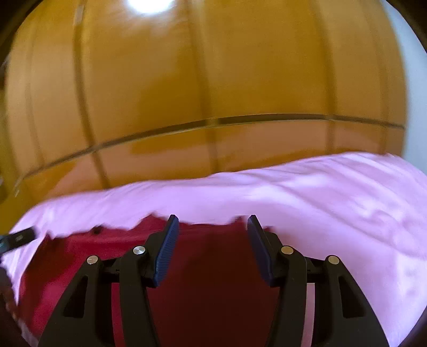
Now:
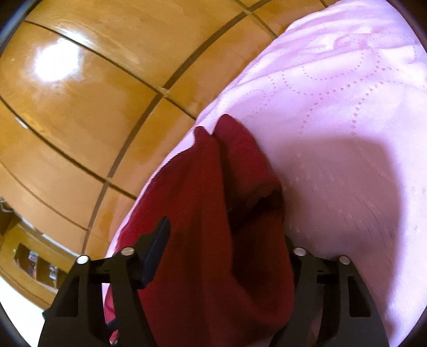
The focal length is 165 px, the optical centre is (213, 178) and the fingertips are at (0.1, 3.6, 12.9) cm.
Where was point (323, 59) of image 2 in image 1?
[359, 231]
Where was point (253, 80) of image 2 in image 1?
[297, 196]
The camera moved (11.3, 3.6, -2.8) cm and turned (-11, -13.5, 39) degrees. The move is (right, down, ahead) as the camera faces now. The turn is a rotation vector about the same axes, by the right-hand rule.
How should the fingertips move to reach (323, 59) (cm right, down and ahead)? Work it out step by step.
Same point in image 1: (359, 231)
Lens distortion: too large to triangulate
Estimated depth ≈ 14.3 cm
Right of the camera ≈ 15.3 cm
Down from the camera ≈ -16.5 cm
Offset = (right, down, depth) - fingertips = (15.3, -16.5, 14.3) - (0.1, 3.6, 12.9) = (15.2, -20.1, 1.4) cm
Between the fingers? no
